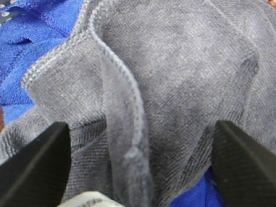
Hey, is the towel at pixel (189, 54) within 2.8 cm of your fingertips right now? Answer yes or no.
no
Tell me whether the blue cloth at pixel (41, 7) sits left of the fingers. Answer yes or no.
yes
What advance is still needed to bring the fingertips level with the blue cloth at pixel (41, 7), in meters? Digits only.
0.117
